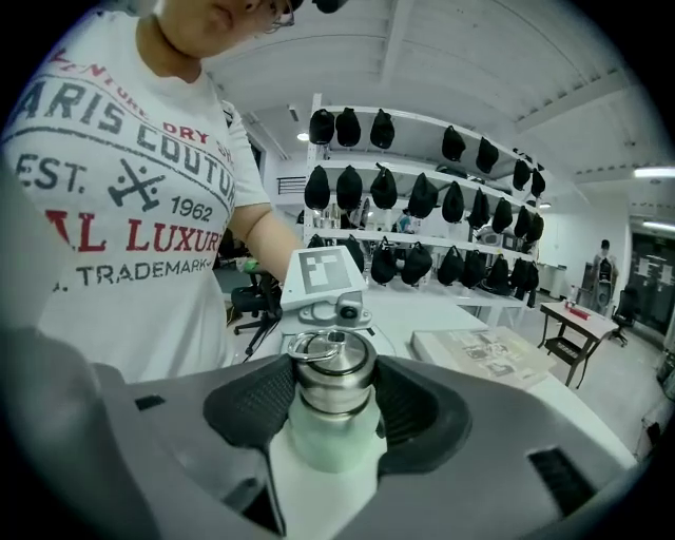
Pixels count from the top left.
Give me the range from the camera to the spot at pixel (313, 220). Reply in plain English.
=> The distance from the camera to the spot at pixel (313, 220) is 92.4 centimetres.
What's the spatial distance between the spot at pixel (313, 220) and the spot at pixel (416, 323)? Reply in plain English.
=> The vector from the spot at pixel (313, 220) to the spot at pixel (416, 323) has a length of 78.5 centimetres.
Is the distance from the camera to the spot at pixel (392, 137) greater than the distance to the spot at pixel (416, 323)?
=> yes
